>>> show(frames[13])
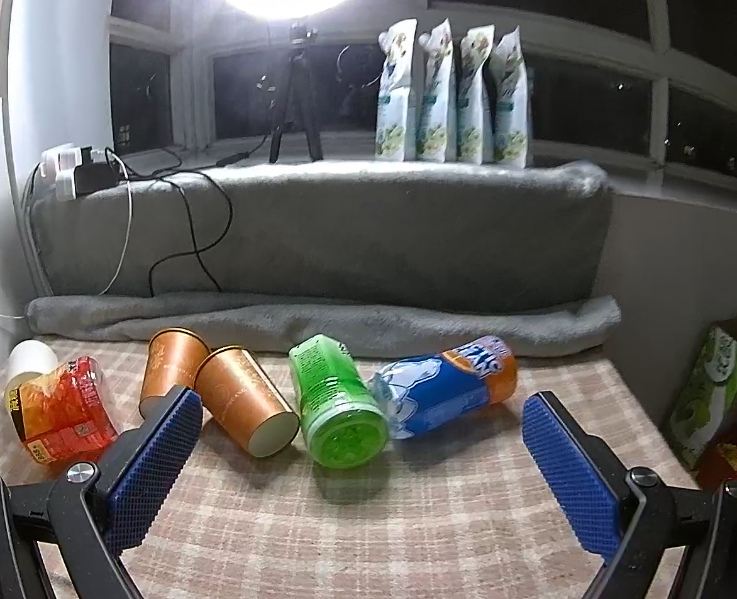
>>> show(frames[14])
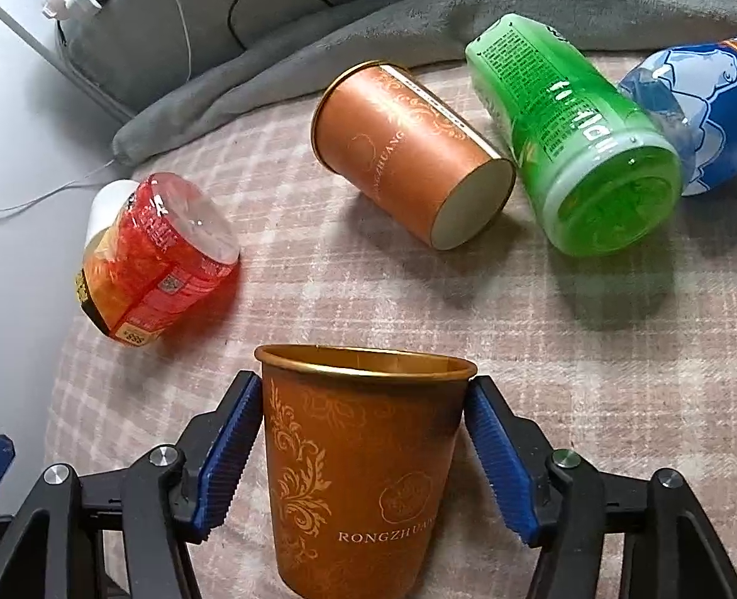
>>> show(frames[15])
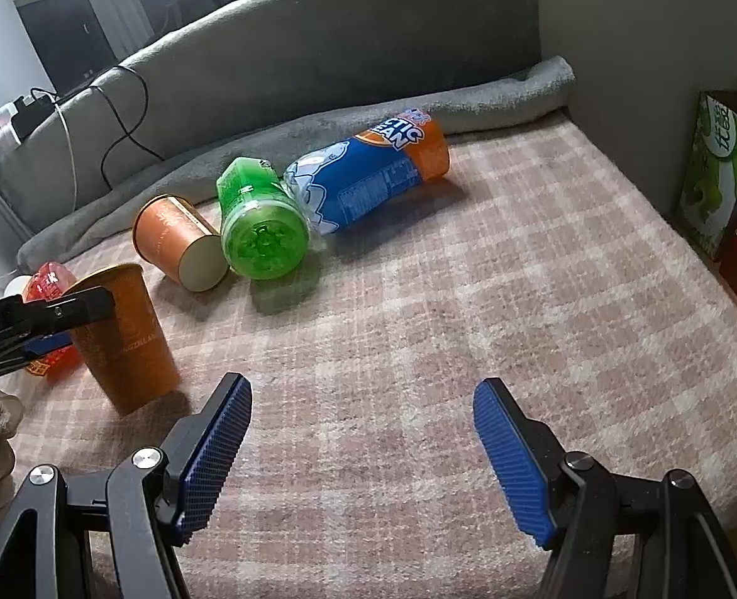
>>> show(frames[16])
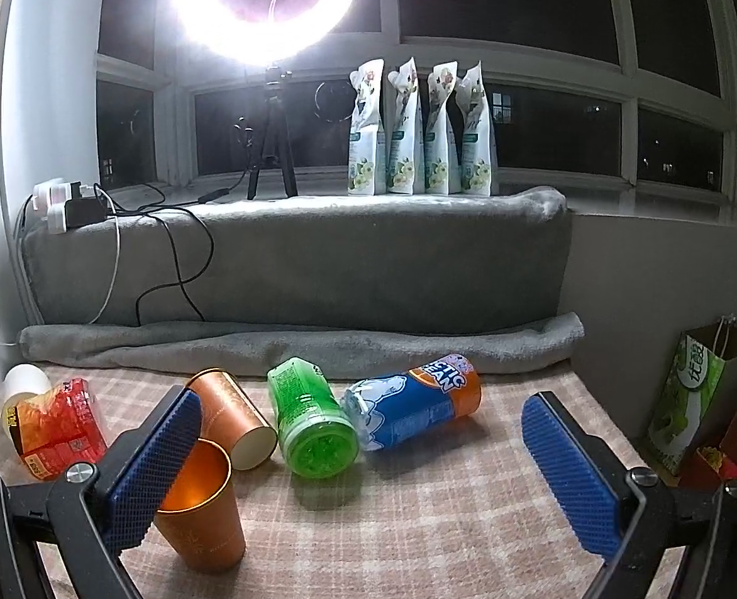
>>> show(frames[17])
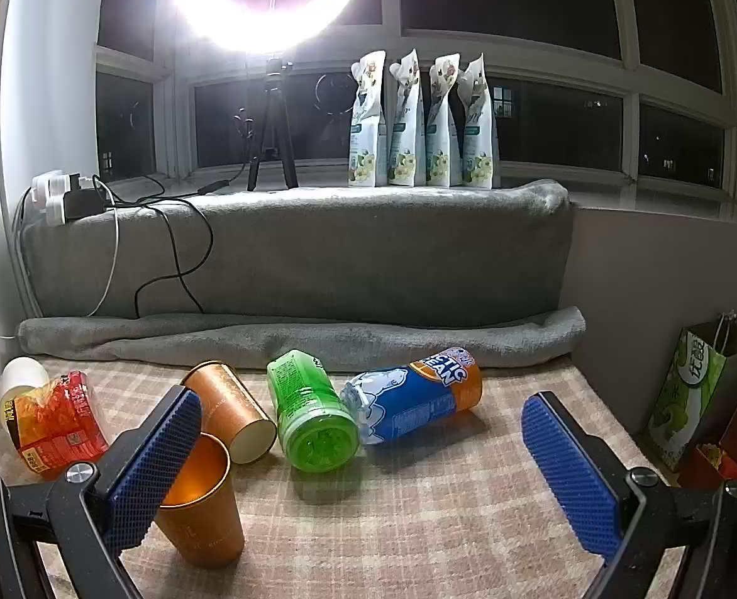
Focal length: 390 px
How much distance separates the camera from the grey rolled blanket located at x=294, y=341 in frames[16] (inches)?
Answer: It's 17.7 in away.
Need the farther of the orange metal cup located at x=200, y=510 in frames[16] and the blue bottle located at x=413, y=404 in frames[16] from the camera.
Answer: That's the blue bottle.
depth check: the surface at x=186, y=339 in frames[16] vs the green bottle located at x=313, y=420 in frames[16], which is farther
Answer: The surface at x=186, y=339 in frames[16] is further away.
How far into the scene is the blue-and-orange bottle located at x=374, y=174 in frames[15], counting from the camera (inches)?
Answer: Looks like 10.8 in.
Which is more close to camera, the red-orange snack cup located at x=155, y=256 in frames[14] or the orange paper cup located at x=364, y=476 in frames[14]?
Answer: The nearer one is the orange paper cup.
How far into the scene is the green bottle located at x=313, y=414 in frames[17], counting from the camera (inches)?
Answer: Around 11.2 in.
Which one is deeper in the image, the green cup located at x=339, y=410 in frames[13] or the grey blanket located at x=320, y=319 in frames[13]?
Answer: The grey blanket sits farther back.
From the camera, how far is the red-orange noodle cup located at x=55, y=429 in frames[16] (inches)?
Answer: Somewhere near 9.6 in.
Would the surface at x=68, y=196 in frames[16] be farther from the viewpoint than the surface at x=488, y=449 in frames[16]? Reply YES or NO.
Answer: YES
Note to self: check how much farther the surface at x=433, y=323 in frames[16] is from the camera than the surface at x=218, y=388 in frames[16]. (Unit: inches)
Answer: Roughly 6.3 in.
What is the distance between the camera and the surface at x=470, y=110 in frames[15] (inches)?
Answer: The surface at x=470, y=110 in frames[15] sits about 13.0 in away.
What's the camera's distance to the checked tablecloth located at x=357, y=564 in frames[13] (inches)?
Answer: It's roughly 8.2 in from the lens.
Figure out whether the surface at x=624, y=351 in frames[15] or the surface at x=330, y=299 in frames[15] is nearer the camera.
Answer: The surface at x=624, y=351 in frames[15] is closest.
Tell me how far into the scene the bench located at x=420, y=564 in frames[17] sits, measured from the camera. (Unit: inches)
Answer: Around 8.5 in.
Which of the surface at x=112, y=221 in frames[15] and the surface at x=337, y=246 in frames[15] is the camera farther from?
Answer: The more distant is the surface at x=112, y=221 in frames[15].
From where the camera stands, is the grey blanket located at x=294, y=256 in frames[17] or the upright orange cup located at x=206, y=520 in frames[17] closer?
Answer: I'd say the upright orange cup.
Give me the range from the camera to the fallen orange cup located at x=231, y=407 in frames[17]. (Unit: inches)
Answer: 11.9 in from the camera.
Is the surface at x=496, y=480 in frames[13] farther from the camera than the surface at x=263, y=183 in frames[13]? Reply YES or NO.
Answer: NO
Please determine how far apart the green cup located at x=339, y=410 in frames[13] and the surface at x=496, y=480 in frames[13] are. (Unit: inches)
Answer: Around 5.4 in.
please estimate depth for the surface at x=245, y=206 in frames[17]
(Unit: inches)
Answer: Its depth is about 17.1 in.
